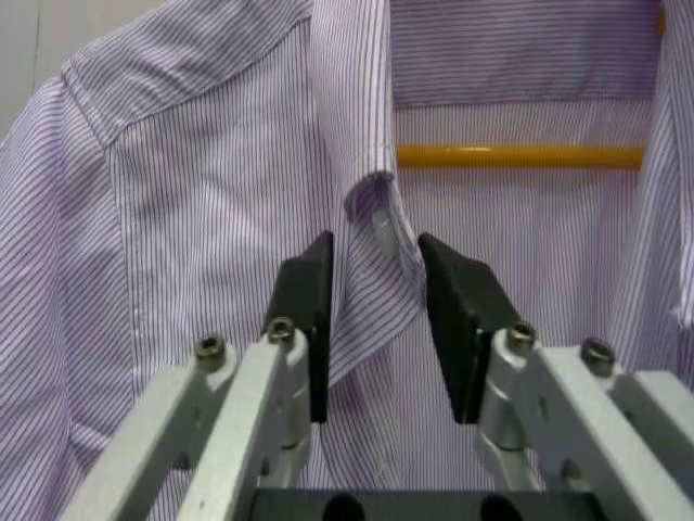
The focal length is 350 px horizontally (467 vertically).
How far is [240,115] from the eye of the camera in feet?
0.650

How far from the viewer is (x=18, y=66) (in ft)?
1.566

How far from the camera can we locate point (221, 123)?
0.198 meters

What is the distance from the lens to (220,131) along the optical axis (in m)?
0.198
